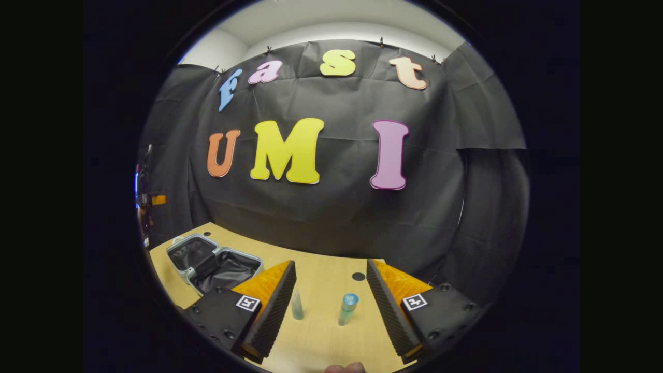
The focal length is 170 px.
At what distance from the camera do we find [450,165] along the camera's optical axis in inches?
23.52

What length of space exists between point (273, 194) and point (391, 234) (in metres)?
0.575

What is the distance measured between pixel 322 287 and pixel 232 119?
1023mm

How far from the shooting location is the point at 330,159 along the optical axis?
67.3 centimetres

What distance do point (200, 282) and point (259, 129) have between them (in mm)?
784

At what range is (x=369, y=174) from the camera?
2.152 feet

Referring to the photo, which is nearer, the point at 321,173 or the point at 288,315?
the point at 288,315

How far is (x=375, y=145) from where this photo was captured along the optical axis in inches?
24.50

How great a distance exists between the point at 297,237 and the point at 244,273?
33.9 centimetres

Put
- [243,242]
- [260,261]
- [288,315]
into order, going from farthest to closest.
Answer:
[243,242] → [260,261] → [288,315]

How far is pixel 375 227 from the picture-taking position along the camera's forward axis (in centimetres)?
71.0

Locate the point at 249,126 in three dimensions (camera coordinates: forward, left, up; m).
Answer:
(0.713, 0.405, 0.433)

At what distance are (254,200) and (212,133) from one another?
0.573 meters

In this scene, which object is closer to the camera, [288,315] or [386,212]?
[288,315]

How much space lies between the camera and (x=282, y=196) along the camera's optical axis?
0.754 m

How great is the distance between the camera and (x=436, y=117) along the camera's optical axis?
560 mm

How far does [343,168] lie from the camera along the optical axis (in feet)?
2.189

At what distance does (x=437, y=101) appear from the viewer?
0.538 metres

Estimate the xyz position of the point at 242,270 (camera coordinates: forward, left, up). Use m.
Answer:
(0.524, 0.323, -0.285)

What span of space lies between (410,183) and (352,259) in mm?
461

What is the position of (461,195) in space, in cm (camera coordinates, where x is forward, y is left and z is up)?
(62.3, -61.4, 3.6)

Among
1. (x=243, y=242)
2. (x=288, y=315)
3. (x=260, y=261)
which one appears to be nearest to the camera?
(x=288, y=315)
